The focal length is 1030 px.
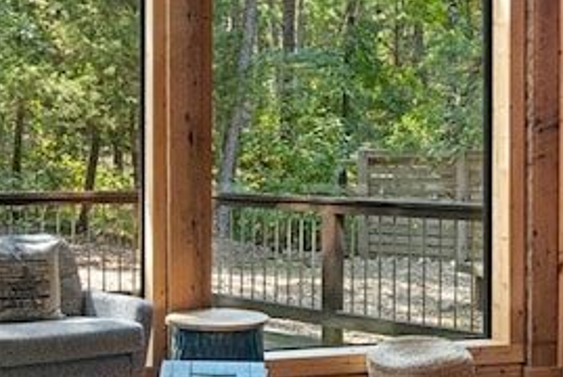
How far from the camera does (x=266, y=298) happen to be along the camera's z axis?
560cm

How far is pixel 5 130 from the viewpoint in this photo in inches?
197

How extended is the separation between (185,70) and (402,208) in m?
1.46

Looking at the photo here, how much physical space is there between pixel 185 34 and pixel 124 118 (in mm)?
530

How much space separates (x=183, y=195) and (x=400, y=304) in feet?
4.74

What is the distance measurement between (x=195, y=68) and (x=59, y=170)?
0.85 metres

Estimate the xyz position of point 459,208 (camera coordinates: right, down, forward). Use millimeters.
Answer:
(977, 109, 5676)

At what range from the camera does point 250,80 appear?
215 inches

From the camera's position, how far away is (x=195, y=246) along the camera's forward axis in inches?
201

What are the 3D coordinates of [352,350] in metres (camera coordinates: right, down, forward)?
(0.37, 0.85, 5.39)

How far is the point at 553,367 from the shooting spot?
555cm

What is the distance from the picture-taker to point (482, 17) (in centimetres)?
570

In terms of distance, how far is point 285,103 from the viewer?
218 inches

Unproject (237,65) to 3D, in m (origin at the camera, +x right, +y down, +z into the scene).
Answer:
(-0.23, -0.65, 5.42)

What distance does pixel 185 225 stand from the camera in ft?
16.7

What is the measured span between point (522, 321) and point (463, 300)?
34cm

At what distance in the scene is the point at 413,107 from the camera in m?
5.68

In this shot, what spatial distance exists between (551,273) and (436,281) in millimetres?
617
